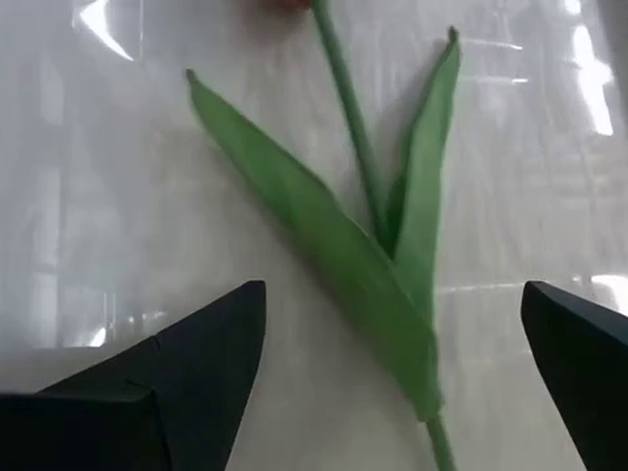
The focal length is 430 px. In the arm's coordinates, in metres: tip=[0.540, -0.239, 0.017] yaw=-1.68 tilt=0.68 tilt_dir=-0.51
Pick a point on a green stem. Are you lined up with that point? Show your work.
Green stem: at (369, 172)
Where the gripper would land if lowered vertically: (405, 304)
Offset right in the picture ≈ -0.009 m
Offset up in the picture ≈ 0.036 m
Picture right, in the arm's axes = (cos(yaw), sin(yaw)) = (cos(-1.68), sin(-1.68)) = (-0.109, -0.994)
Picture up, in the arm's axes = (-sin(yaw), cos(yaw)) = (0.994, -0.109)
Move = offset right * picture right + offset up * picture up = -0.009 * (-0.109, -0.994) + 0.036 * (0.994, -0.109) = (0.037, 0.005) m
Goal = tip + move = (0.540, -0.239) + (0.037, 0.005) = (0.577, -0.234) m
Length of the move = sqrt(0.037^2 + 0.005^2) = 0.037 m
Lined up (within 0.02 m)? 0.037 >= 0.02, so no
